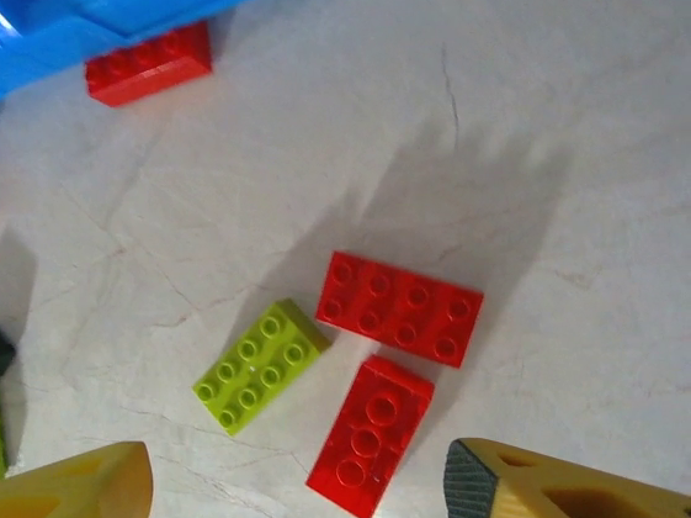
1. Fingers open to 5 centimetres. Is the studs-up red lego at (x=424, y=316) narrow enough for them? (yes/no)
Yes.
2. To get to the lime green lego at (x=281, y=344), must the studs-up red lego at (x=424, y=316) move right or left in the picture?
left
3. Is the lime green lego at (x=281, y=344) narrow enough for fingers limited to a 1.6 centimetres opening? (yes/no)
No.
